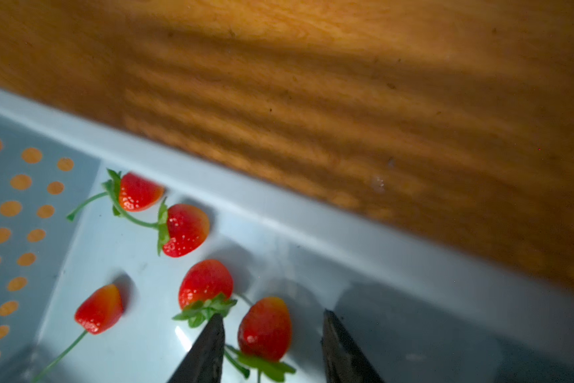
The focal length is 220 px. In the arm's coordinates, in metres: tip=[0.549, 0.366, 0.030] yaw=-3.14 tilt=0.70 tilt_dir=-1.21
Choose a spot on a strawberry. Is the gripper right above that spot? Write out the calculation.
Strawberry: pixel (265, 331)
Going straight down, the gripper lands at: (265, 325)
Offset right in the image ≈ 0.001 m
Offset up in the image ≈ -0.001 m
Image right, in the arm's axes = (cos(yaw), sin(yaw)) = (cos(-3.14), sin(-3.14)) = (-1.000, -0.002)
Image up, in the arm's axes = (-sin(yaw), cos(yaw)) = (0.002, -1.000)
Move = offset right · image right + offset up · image up = 0.001 · (-1.000, -0.002) + (-0.001) · (0.002, -1.000) = (-0.001, 0.001) m
Target = tip + move = (0.549, 0.366) + (-0.001, 0.001) = (0.548, 0.367) m
Length of the move = √((-0.001)² + 0.001²) = 0.001 m
Lined up (within 0.02 m)? 0.001 < 0.02, so yes
